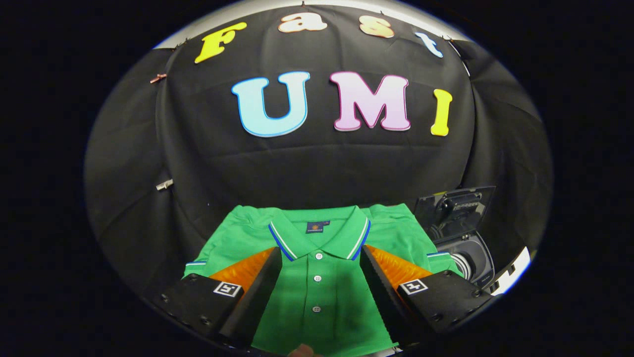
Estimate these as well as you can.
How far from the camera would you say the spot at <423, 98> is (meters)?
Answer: approx. 0.565 metres
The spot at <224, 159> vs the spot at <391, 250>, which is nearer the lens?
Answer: the spot at <391, 250>
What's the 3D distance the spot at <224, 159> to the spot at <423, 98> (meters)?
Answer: approx. 1.023 metres
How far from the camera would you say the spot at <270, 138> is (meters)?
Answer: approx. 0.623 metres
